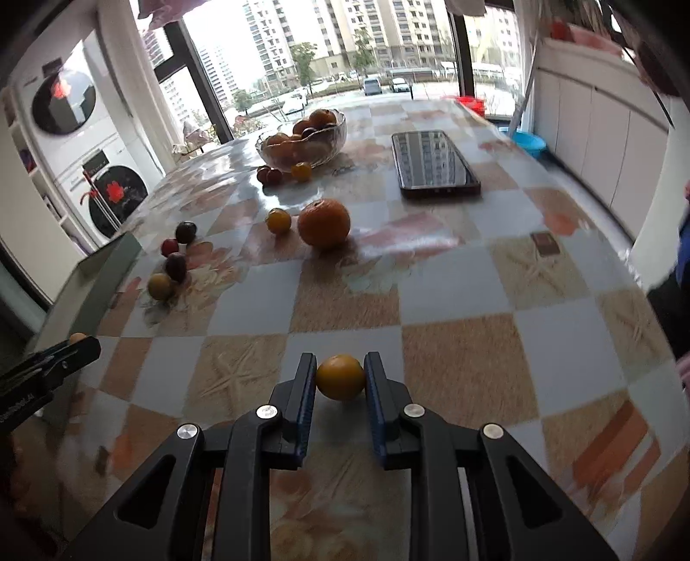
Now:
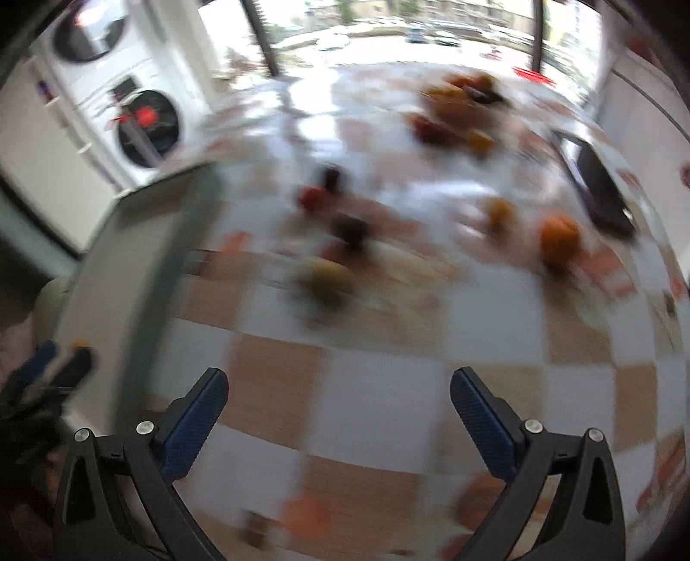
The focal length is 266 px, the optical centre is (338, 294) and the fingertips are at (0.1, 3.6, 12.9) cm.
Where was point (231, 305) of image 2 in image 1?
[123, 322]
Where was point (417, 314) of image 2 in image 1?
[200, 309]
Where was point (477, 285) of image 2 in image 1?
[245, 281]
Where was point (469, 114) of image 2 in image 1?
[298, 150]
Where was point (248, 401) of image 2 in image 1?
[114, 376]
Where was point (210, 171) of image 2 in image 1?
[131, 238]
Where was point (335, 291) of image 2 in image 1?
[169, 303]
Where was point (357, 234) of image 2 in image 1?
[183, 266]
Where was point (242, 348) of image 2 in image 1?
[119, 345]
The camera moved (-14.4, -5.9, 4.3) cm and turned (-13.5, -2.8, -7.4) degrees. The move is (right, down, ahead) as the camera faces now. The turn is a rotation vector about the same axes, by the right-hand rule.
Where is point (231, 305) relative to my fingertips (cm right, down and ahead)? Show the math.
In image 1: (123, 322)
Lens distortion: too large to triangulate
Depth ≈ 17.9 cm
Right of the camera ≈ -7.6 cm
Down from the camera ≈ 0.7 cm
Offset = (right, down, depth) - fingertips = (-7.6, 0.7, 17.9) - (0.1, 3.6, 12.9) = (-7.7, -2.9, 5.0) cm
If I closed now, would that point be between the fingertips? no
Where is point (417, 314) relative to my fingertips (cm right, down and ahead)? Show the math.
In image 1: (200, 309)
Lens distortion: too large to triangulate
Depth ≈ 14.9 cm
Right of the camera ≈ 4.6 cm
Down from the camera ≈ 1.1 cm
Offset = (right, down, depth) - fingertips = (4.6, 1.1, 14.9) - (0.1, 3.6, 12.9) = (4.5, -2.5, 2.0) cm
If I closed now, would that point be between the fingertips? no
